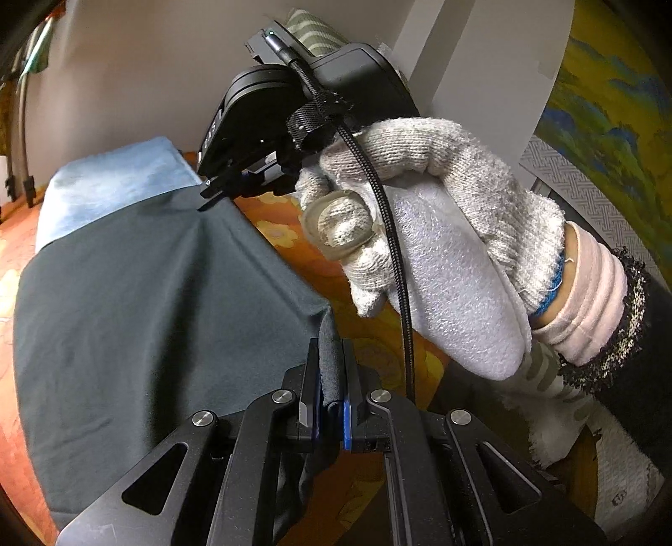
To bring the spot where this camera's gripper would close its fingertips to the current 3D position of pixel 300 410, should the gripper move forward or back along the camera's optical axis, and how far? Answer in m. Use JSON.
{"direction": "back", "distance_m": 0.059}

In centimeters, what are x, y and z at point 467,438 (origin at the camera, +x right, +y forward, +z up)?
(3.7, 5.2, -4.3)

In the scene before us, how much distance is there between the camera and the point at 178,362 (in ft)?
0.34

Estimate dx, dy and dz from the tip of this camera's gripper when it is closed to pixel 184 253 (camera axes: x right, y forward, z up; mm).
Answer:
(-91, 11, 50)

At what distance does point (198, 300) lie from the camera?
125 millimetres

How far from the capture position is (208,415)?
2.48 inches

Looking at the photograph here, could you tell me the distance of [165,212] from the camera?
0.582ft

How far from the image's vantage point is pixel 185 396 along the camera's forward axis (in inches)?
3.74

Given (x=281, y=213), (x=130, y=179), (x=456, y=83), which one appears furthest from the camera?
(x=456, y=83)

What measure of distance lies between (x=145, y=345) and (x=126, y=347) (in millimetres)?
14

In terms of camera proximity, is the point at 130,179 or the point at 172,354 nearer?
the point at 172,354

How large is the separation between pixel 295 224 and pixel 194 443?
316 millimetres

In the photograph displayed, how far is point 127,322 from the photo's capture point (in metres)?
0.11

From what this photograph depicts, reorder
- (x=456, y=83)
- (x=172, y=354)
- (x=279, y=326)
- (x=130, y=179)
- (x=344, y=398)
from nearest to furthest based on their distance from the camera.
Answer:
(x=344, y=398) < (x=172, y=354) < (x=279, y=326) < (x=130, y=179) < (x=456, y=83)

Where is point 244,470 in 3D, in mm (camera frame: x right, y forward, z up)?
(-19, 43, -43)

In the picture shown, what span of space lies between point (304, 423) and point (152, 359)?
3.24 inches

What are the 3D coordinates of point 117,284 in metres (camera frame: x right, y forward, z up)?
(-0.136, 0.121, -0.004)

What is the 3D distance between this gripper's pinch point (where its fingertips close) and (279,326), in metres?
0.03

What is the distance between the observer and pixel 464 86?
851mm

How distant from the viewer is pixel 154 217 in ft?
0.55

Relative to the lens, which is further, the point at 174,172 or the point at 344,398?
the point at 174,172

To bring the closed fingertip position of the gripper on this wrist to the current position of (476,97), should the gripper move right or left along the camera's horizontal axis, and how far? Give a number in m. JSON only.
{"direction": "right", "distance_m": 0.691}

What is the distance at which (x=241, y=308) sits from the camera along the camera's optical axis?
13.1 cm

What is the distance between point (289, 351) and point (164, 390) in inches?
2.60

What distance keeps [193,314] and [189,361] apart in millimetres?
26

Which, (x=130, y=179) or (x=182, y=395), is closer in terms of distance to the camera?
(x=182, y=395)

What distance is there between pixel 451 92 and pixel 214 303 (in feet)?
4.48
